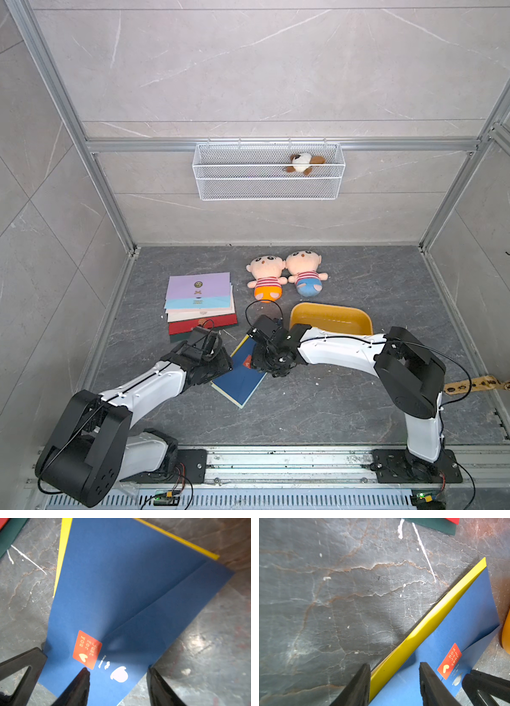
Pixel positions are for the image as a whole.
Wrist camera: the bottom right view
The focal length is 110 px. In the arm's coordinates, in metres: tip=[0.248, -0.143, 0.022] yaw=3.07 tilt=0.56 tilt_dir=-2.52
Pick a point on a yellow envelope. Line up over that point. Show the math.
Yellow envelope: at (424, 624)
Going straight down, the gripper lands at: (390, 664)
Error right in the picture: about 0.040 m
Error up in the picture: about 0.033 m
Picture right, in the arm's axes = (cos(yaw), sin(yaw)) = (cos(3.07), sin(3.07)) = (-0.997, 0.072)
Picture up, in the arm's axes = (-sin(yaw), cos(yaw)) = (-0.072, -0.997)
Move = error right * picture right + error up * picture up = 0.040 * (-0.997, 0.072) + 0.033 * (-0.072, -0.997) = (-0.042, -0.030) m
New position = tip + move = (0.248, -0.143) + (-0.042, -0.030) = (0.206, -0.173) m
Length of the move = sqrt((-0.042)^2 + (-0.030)^2) = 0.052 m
Lined up before the move (within 0.02 m)? 0.052 >= 0.02, so no
